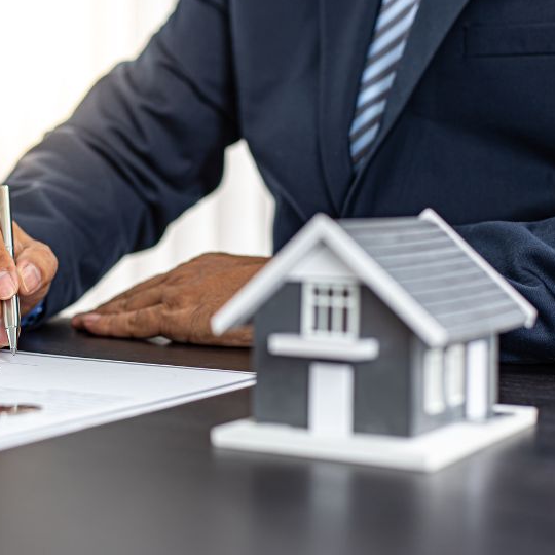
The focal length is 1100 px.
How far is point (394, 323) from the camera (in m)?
0.590
